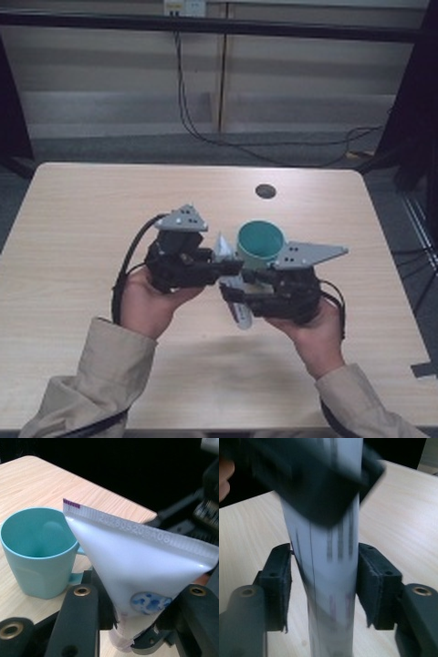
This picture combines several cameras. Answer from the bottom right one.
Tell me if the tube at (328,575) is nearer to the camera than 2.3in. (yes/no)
no
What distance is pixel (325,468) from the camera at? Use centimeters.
Looks like 5.5cm.
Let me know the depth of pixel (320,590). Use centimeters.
About 8.2cm from the camera.
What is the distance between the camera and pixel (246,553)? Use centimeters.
That's 34.0cm.
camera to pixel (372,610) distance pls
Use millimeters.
Depth: 78mm.
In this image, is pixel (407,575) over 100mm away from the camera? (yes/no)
yes
